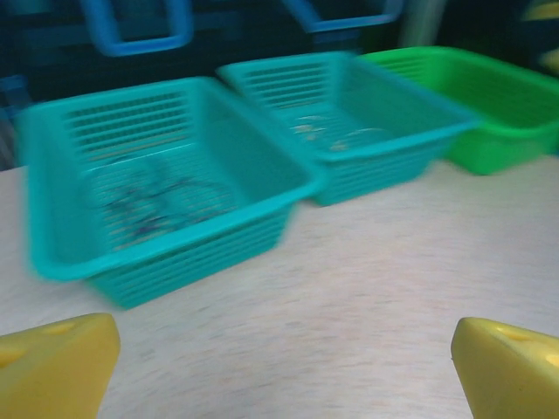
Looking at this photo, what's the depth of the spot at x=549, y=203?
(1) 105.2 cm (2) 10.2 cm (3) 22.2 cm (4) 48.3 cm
(4)
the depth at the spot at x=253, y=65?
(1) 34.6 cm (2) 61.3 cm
(2)
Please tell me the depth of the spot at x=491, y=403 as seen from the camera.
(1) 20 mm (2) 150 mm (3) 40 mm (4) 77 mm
(4)
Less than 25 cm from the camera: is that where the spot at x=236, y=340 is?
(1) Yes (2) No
(2)
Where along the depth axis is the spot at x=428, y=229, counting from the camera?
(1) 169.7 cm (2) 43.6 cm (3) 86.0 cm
(2)
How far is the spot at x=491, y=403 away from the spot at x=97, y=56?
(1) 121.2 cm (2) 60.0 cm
(2)
